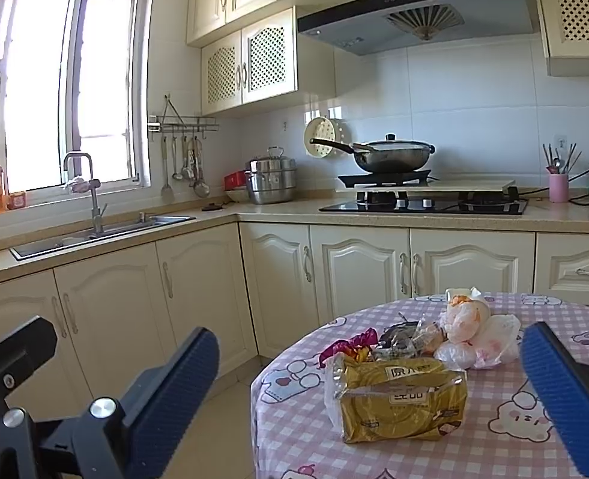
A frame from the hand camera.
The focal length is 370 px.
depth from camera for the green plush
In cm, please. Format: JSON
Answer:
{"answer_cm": null}
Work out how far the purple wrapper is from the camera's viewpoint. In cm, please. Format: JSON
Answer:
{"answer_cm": 47.2}
